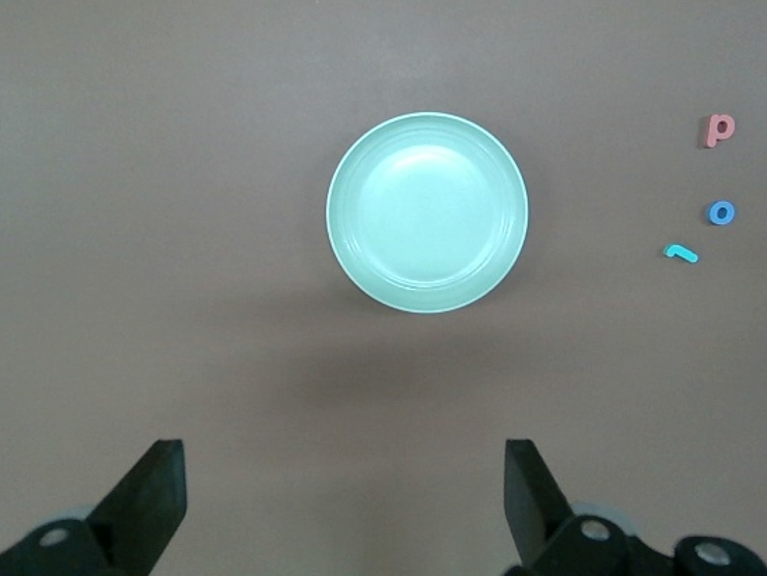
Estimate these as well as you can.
Q: Distance of the green plate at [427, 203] from the gripper fingertips, in millimetres? No need to be exact. Number only.
A: 403
